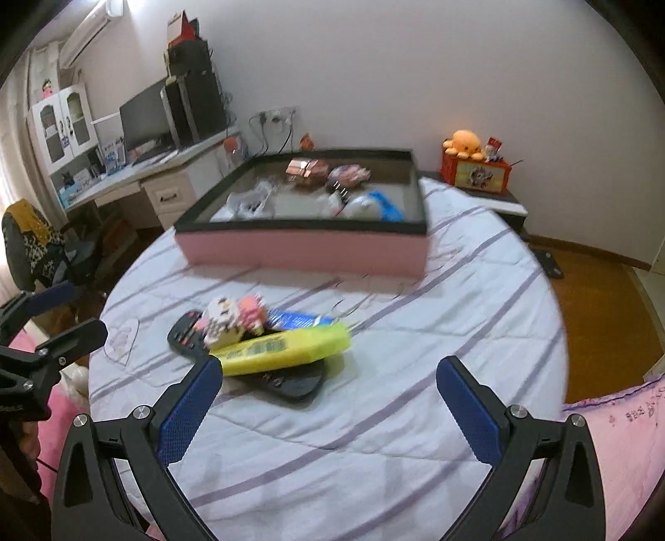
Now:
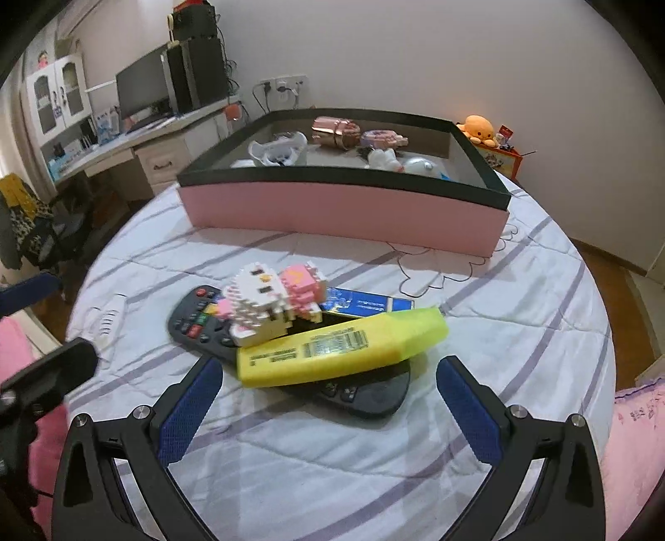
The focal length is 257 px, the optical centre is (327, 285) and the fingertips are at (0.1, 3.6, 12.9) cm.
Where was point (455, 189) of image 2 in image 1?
[383, 227]
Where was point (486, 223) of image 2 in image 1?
[412, 250]
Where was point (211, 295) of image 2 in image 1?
[198, 316]
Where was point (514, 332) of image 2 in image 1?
[430, 342]
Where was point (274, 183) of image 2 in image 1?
[243, 231]
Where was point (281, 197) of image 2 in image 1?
[248, 242]
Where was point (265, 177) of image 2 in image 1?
[236, 227]
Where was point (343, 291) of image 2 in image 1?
[287, 312]
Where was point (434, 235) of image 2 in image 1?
[368, 264]
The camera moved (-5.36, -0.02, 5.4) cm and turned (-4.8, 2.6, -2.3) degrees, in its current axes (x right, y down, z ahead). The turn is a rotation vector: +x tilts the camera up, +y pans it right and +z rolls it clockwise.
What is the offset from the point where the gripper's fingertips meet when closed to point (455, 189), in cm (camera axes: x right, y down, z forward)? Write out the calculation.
Match in image 1: (383, 227)
Lens distortion: too large to triangulate
Depth ≈ 15.1 cm
Right of the camera ≈ 8.7 cm
Down from the camera ≈ -6.5 cm
From the fingertips = (right, down, depth) − fingertips = (8.7, -6.5, 15.1) − (0.1, 3.6, 12.9) = (8.6, -10.1, 2.2) cm
Between the fingers? no
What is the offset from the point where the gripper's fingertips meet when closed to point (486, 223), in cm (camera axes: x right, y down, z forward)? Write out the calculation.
Match in image 1: (412, 250)
Lens distortion: too large to triangulate
Depth ≈ 16.1 cm
Right of the camera ≈ 11.8 cm
Down from the camera ≈ -4.6 cm
From the fingertips = (right, down, depth) − fingertips = (11.8, -4.6, 16.1) − (0.1, 3.6, 12.9) = (11.7, -8.2, 3.2) cm
Between the fingers? no
